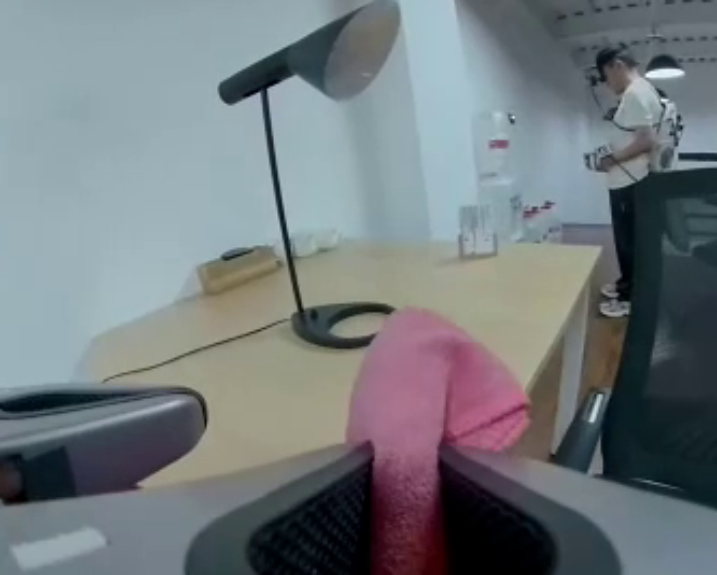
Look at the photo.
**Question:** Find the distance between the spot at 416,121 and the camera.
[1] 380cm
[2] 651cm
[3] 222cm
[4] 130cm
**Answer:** [4] 130cm

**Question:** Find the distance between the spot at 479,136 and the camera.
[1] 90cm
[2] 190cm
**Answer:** [2] 190cm

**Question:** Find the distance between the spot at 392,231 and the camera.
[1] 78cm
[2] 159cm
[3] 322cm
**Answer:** [2] 159cm

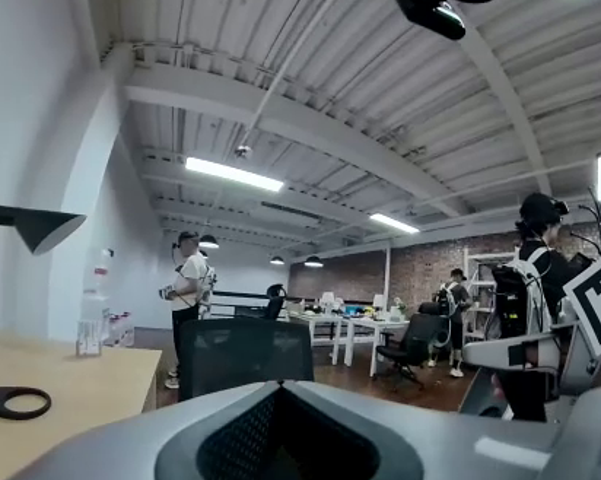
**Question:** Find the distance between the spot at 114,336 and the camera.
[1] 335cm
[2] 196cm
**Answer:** [2] 196cm

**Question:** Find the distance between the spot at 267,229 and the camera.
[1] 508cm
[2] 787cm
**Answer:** [1] 508cm

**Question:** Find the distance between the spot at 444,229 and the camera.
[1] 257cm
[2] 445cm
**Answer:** [2] 445cm

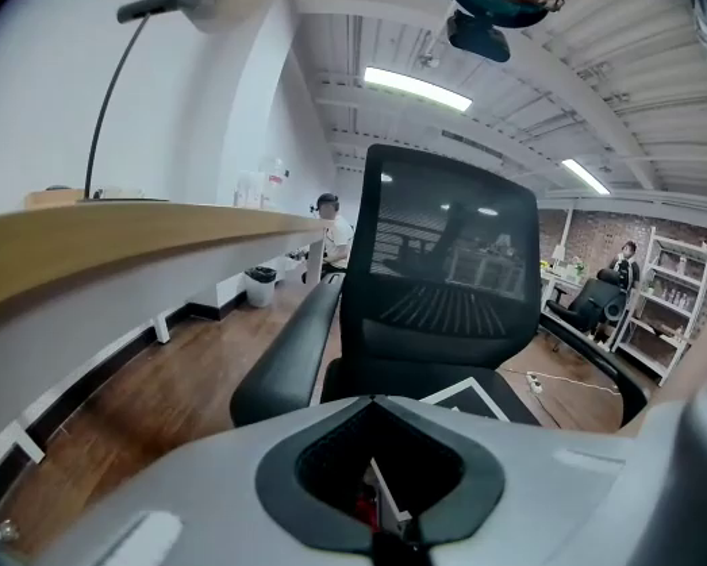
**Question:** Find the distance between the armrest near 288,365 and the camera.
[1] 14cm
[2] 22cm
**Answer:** [1] 14cm

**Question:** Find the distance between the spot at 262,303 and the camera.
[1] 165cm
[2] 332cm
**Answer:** [1] 165cm

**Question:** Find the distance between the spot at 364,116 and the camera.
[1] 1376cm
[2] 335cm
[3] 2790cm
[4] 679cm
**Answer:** [2] 335cm

